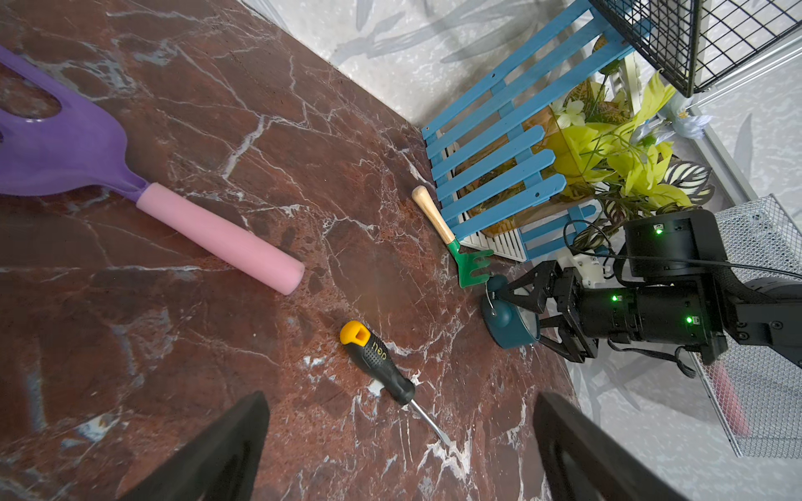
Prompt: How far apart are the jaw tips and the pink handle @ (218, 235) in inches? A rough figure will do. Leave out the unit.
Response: 6

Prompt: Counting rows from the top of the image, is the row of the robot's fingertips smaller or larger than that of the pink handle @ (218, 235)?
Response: larger

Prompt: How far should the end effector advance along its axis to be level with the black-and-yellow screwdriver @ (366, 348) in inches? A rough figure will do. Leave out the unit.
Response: 4

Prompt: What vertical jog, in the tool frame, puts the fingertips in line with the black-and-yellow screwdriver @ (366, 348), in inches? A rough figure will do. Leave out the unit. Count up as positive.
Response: -3

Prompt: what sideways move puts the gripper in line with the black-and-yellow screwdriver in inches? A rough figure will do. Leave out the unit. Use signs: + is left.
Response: +1

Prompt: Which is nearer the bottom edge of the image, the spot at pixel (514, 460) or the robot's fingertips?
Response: the spot at pixel (514, 460)

